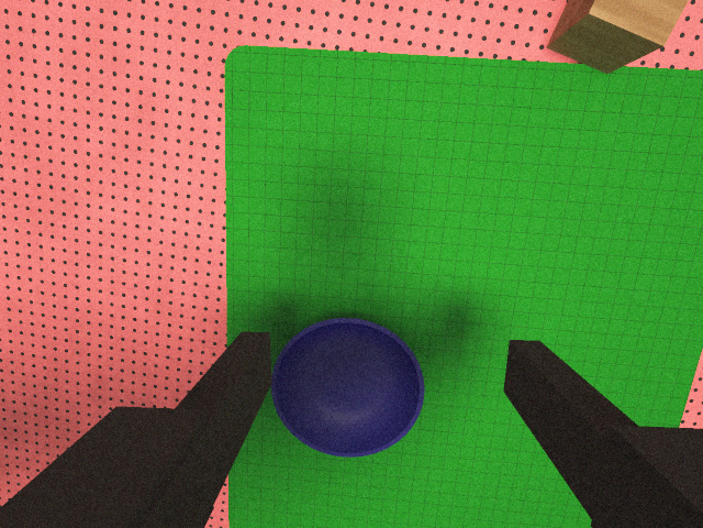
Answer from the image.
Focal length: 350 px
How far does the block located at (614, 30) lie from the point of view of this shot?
157 mm
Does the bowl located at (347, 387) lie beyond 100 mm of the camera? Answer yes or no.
yes
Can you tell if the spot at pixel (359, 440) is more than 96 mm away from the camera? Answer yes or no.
yes
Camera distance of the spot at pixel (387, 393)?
232 mm
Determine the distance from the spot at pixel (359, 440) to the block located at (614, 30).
260 mm
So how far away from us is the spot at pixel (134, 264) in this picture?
228 mm
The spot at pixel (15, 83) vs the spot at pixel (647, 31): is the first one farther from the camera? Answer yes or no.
yes
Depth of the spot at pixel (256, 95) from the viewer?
202 mm
